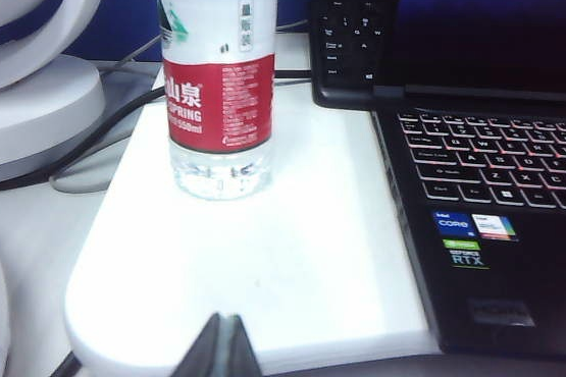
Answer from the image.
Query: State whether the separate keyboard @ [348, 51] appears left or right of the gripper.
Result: right
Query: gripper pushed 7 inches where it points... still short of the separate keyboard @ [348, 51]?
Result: yes
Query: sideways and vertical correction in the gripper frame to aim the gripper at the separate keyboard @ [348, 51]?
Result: 3.1 inches right, then 2.4 inches down
